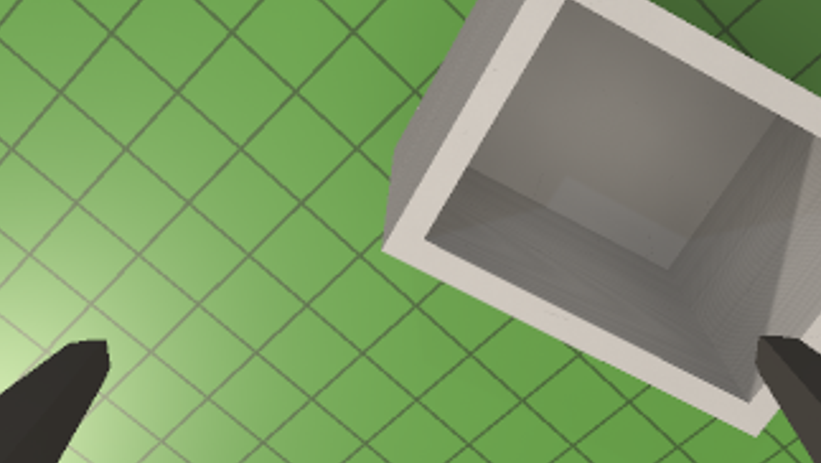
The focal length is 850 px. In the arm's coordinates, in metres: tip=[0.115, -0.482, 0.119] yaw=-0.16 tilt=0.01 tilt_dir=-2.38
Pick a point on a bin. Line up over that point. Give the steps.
Bin: pixel (646, 186)
Where the gripper would land: (428, 72)
Offset right in the image ≈ 0.069 m
Offset up in the image ≈ -0.037 m
Image right, in the arm's axes = (cos(yaw), sin(yaw)) = (cos(-0.16), sin(-0.16)) = (0.987, -0.159)
Image up, in the arm's axes = (-sin(yaw), cos(yaw)) = (0.159, 0.987)
Move = offset right × image right + offset up × image up = 0.069 × (0.987, -0.159) + (-0.037) × (0.159, 0.987) = (0.062, -0.047) m
Goal = tip + move = (0.115, -0.482) + (0.062, -0.047) = (0.177, -0.529) m
Length of the move = √(0.062² + (-0.047)²) = 0.078 m
Already lined up (within 0.02 m)? 0.078 ≥ 0.02, so no
